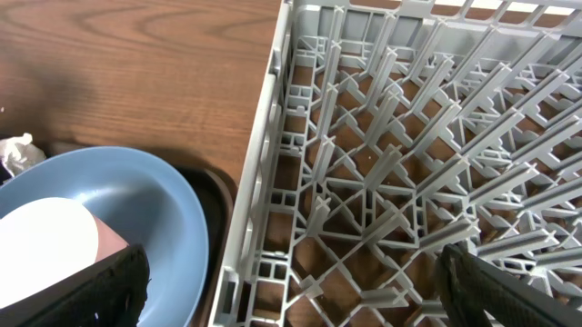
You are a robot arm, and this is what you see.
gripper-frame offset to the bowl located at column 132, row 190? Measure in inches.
left 6.1 / down 3.0 / forward 7.1
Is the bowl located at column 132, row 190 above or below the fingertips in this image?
above
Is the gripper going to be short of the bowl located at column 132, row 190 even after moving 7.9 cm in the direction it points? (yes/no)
yes
